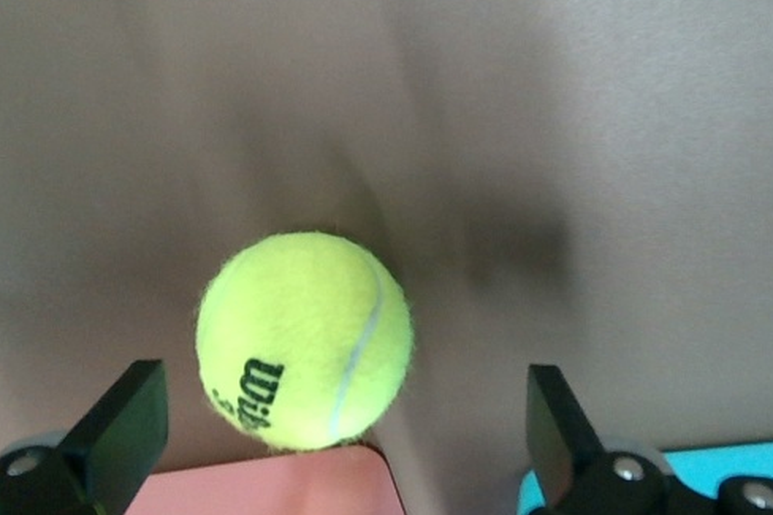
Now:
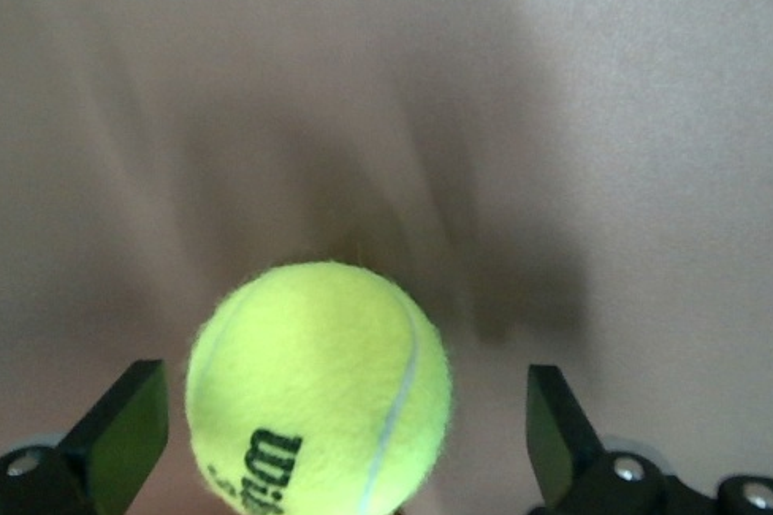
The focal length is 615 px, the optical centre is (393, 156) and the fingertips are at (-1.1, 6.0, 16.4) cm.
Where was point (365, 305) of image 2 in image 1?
[338, 266]
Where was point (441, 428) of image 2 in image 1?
[401, 367]
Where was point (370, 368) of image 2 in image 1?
[339, 314]
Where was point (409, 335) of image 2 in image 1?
[374, 291]
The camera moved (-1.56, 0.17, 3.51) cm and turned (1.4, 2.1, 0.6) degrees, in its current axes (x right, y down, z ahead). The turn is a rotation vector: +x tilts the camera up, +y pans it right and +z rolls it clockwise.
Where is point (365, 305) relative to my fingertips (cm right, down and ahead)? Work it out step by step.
Same point in image 1: (338, 266)
Lens distortion: small
With the camera's turn undone = (338, 266) rotated by (-1.4, -2.1, -0.6) degrees = (316, 283)
Disparity in x = 316 - 365 = -49 px
Pixels from centre = 316 - 393 = -77 px
Depth = (focal length × move right - pixels from centre × move ahead) / disparity = (615 × (-1.56) - (-77) × 3.51) / (-49) = (-959.4 - (-270.27)) / (-49) = -689.13 / (-49) = 14.1 cm
Right of the camera = (x - centre x) × depth / focal length = (365 - 393) × 14.1 / 615 = -0.6 cm
Down from the camera = (y - centre y) × depth / focal length = (305 - 156) × 14.1 / 615 = 3.4 cm
From the fingertips = (right, down, depth) - fingertips = (-0.6, 3.4, 14.1) - (-1.1, 6.0, 16.4) = (0.5, -2.6, -2.3) cm
If I closed now, would that point be between the fingertips? no
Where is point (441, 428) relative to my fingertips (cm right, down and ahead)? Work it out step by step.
Same point in image 1: (401, 367)
Lens distortion: small
With the camera's turn undone = (401, 367) rotated by (-1.4, -2.1, -0.6) degrees = (381, 384)
Disparity in x = 381 - 441 = -60 px
Pixels from centre = 381 - 393 = -12 px
Depth = (focal length × move right - pixels from centre × move ahead) / disparity = (615 × (-1.56) - (-12) × 3.51) / (-60) = (-959.4 - (-42.12)) / (-60) = -917.28 / (-60) = 15.3 cm
Right of the camera = (x - centre x) × depth / focal length = (441 - 393) × 15.3 / 615 = 1.2 cm
Down from the camera = (y - centre y) × depth / focal length = (428 - 156) × 15.3 / 615 = 6.8 cm
From the fingertips = (right, down, depth) - fingertips = (1.2, 6.8, 15.3) - (-1.1, 6.0, 16.4) = (2.3, 0.8, -1.1) cm
If I closed now, would that point be between the fingertips? maybe
